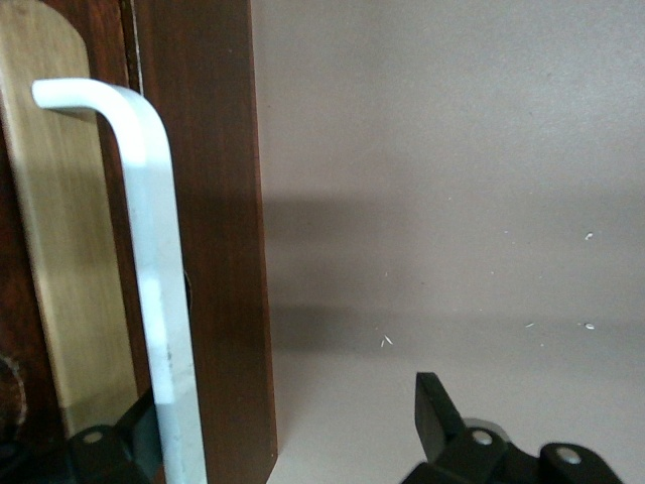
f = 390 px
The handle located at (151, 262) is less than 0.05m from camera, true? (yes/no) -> No.
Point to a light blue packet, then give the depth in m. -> There isn't a light blue packet in this view.
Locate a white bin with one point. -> I'd need a view that shows the white bin, and this one doesn't.
